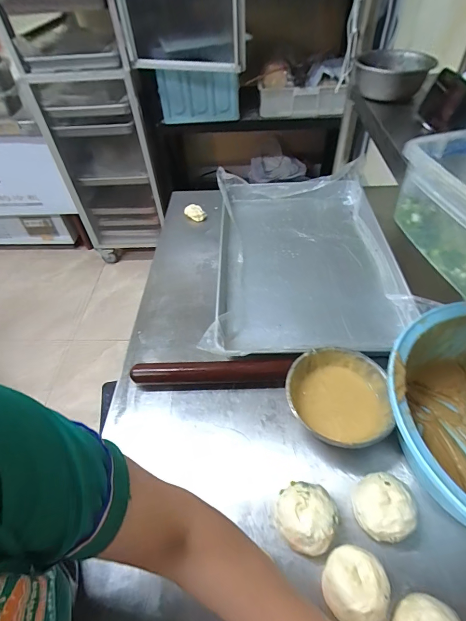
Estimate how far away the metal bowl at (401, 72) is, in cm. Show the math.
Opposite edges: (355, 64), (436, 66)
Physical size ~ 17.4 cm
Apparent size = sqrt((436 - 355)**2 + (66 - 64)**2) = 81 px
Focal length ~ 330 px
Distance from the camera = focal length * physical size / apparent size = 330 * 17.4 / 81 = 70.9 cm
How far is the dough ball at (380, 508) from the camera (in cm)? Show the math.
Opposite edges: (384, 472), (384, 542)
Physical size ~ 9.6 cm
Apparent size = 542 - 472 = 70 px
Distance from the camera = focal length * physical size / apparent size = 330 * 9.6 / 70 = 45.3 cm
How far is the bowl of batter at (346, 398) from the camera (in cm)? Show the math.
Opposite edges: (286, 398), (388, 398)
Physical size ~ 16.9 cm
Apparent size = 388 - 286 = 102 px
Distance from the camera = focal length * physical size / apparent size = 330 * 16.9 / 102 = 54.7 cm
